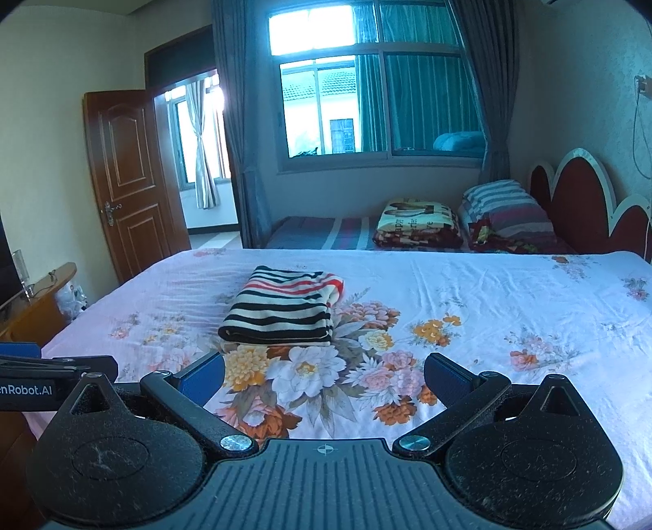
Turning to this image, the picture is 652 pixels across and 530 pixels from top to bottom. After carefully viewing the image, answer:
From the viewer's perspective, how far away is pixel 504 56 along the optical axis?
4.812 feet

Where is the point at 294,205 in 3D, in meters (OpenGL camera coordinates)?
(-0.240, 0.599, -2.342)

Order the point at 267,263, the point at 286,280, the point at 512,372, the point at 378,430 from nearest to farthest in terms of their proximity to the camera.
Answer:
the point at 378,430, the point at 512,372, the point at 286,280, the point at 267,263

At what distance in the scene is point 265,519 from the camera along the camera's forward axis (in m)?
0.04

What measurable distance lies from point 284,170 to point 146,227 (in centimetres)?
127.1

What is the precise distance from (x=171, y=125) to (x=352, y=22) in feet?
10.15

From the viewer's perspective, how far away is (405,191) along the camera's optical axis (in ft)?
7.06

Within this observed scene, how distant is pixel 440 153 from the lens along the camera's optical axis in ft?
6.82

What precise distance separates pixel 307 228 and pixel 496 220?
1.27 meters

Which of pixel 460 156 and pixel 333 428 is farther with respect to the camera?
pixel 460 156

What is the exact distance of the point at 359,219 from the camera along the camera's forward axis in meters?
2.23

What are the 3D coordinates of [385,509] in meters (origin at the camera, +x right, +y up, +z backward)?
(0.010, -0.039, -0.040)

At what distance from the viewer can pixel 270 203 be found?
2.36 metres

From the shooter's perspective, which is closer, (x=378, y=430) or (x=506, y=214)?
(x=378, y=430)

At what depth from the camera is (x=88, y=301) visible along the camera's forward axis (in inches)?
69.30

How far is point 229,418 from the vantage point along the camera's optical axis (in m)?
0.40

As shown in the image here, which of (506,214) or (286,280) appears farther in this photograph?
(506,214)

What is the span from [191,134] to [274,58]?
2345 millimetres

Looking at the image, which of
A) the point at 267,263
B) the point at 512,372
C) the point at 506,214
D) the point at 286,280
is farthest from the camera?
the point at 506,214

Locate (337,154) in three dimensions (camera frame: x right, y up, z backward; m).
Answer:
(0.098, 0.973, -2.198)

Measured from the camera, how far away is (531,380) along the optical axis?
0.39 meters

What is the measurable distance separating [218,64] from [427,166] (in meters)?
1.77

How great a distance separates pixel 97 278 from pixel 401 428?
2.37m
